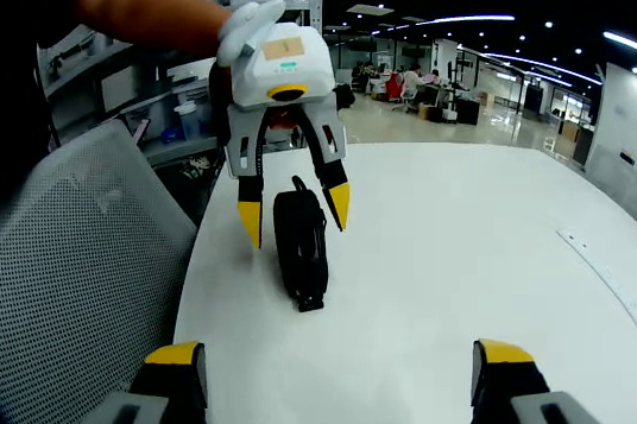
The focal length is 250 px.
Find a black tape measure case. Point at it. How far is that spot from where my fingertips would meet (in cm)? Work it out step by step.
Where the fingertips would meet: pixel (348, 341), depth: about 12.5 cm
Black tape measure case: pixel (297, 213), depth: about 21.4 cm
Forward = object depth - fingertip depth = 21.4 - 12.5 = 8.9 cm
Right of the fingertips: about -4.1 cm
Down from the fingertips: about -7.4 cm
Distance = sqrt(forward^2 + right^2 + down^2) = sqrt(8.9^2 + (-4.1)^2 + (-7.4)^2) = 12.3 cm
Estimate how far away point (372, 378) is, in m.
0.171
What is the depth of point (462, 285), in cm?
24.8
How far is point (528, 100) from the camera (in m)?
4.104
